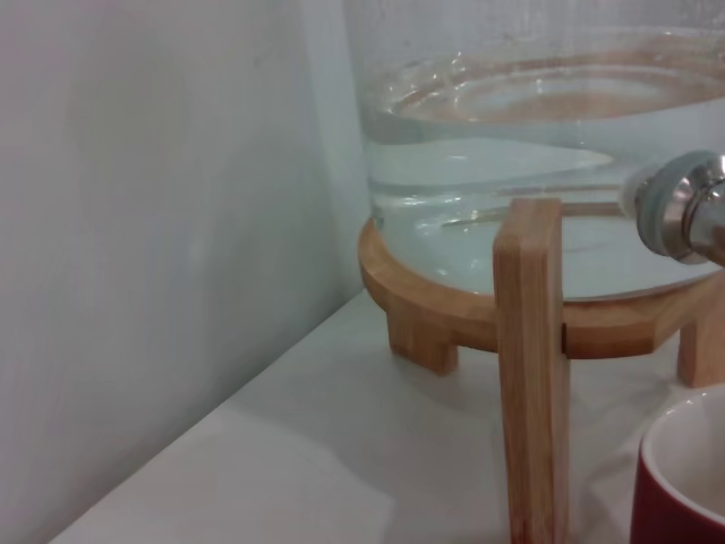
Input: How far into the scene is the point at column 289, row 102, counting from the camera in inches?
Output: 15.2
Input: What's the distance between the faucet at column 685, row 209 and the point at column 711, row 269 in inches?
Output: 1.6
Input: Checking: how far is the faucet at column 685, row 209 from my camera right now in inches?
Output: 7.6
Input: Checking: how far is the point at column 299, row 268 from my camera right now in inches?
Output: 16.4
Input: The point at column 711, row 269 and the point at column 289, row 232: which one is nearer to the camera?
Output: point at column 711, row 269
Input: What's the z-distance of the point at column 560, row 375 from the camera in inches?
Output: 8.4
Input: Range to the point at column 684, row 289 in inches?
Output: 8.7
